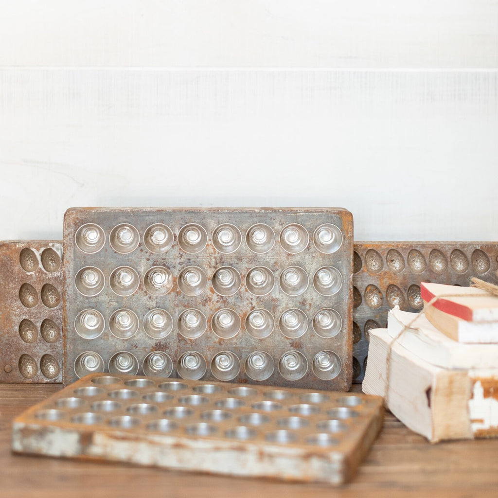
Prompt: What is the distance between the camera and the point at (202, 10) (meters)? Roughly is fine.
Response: 0.87 meters.

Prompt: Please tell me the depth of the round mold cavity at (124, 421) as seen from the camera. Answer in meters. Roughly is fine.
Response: 0.65 meters.

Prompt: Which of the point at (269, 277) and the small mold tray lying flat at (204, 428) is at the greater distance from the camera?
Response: The point at (269, 277).

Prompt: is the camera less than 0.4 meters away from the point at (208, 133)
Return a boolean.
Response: False

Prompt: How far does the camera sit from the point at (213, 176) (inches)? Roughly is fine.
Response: 35 inches.

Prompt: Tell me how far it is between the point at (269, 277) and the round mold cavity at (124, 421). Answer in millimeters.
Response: 232 millimeters.

